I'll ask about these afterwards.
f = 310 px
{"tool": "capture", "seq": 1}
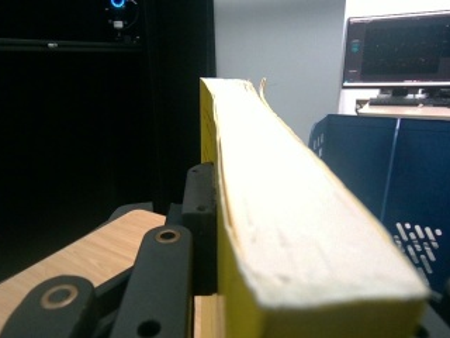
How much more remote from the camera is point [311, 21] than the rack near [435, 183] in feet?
4
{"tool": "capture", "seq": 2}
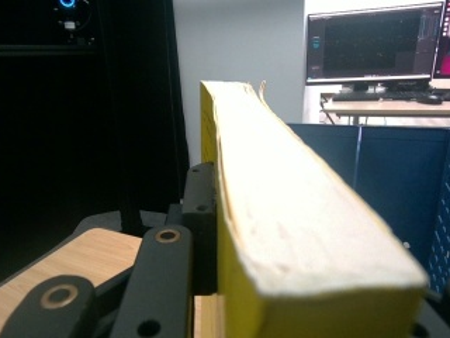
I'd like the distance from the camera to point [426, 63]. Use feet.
5
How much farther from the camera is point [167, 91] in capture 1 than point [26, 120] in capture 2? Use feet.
1
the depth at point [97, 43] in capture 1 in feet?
4
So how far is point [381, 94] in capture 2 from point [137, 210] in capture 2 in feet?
5
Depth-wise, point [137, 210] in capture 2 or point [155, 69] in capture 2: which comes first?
point [155, 69] in capture 2
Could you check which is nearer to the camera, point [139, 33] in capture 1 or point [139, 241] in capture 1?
point [139, 241] in capture 1
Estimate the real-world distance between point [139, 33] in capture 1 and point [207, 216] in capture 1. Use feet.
5
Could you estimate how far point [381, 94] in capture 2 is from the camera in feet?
5
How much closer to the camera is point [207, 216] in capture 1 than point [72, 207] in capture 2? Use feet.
5
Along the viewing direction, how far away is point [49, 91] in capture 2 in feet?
4
